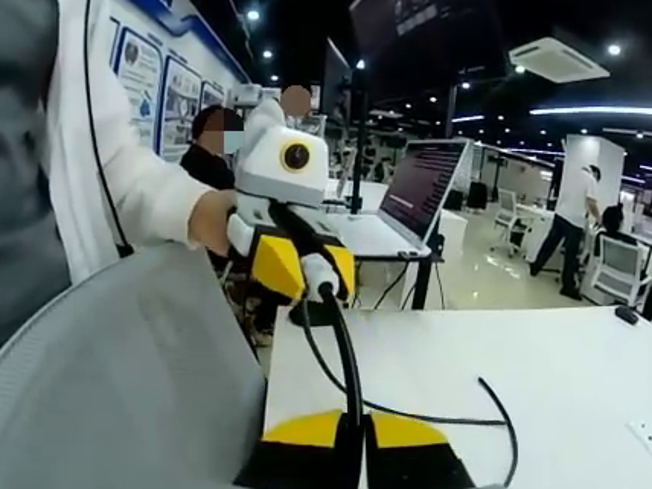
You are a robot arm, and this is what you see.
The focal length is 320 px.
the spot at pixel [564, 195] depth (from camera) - 111.3 inches
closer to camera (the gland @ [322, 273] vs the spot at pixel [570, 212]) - The gland @ [322, 273]
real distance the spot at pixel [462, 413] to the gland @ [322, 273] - 14.1 inches
